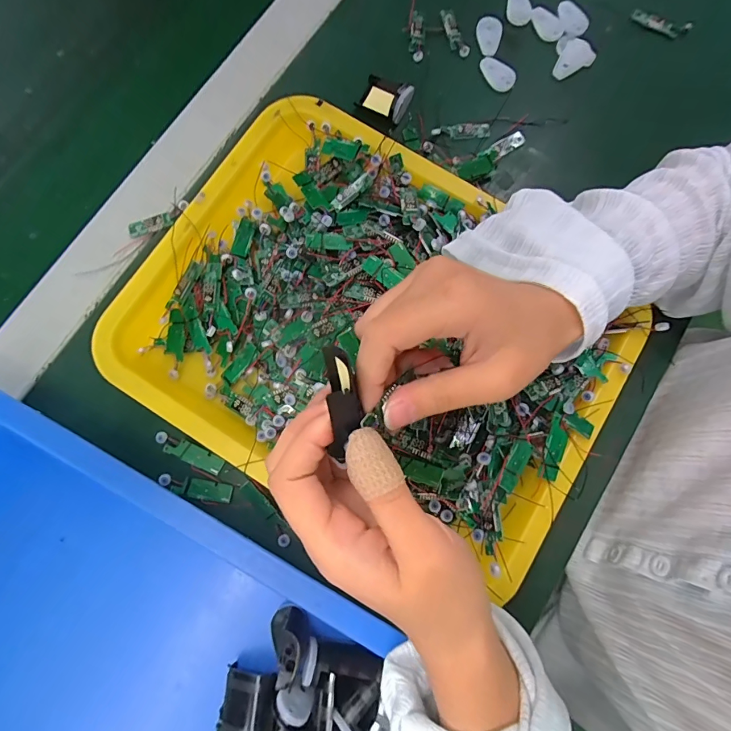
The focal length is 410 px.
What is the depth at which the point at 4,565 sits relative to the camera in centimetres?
35.5

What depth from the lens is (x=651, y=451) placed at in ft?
0.885

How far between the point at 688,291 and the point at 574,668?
0.288m

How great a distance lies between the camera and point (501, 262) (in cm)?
23.5

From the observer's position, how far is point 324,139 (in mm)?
318

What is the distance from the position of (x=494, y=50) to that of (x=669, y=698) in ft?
1.571

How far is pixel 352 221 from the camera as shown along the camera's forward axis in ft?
0.988

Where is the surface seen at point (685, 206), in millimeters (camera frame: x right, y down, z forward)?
(194, -97, 246)

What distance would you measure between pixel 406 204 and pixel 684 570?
273 mm

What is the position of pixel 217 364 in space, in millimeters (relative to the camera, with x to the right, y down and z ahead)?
(-109, -1, 301)

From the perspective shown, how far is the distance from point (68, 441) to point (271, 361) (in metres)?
0.137

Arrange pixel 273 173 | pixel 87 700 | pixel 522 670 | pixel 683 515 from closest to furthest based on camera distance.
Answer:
pixel 522 670
pixel 683 515
pixel 273 173
pixel 87 700

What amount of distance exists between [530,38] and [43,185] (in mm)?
451

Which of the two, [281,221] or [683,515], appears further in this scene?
[281,221]

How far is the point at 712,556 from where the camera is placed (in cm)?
20.4

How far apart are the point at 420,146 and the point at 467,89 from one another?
0.073m

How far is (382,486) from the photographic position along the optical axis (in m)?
0.158

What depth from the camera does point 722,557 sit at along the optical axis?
199mm

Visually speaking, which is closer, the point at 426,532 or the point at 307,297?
the point at 426,532

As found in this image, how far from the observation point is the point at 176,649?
1.339ft

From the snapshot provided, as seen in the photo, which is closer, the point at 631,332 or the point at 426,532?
the point at 426,532

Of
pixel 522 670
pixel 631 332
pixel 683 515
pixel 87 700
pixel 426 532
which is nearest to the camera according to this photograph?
pixel 426 532

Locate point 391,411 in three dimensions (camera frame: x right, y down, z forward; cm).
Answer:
(1.1, 1.9, 17.0)
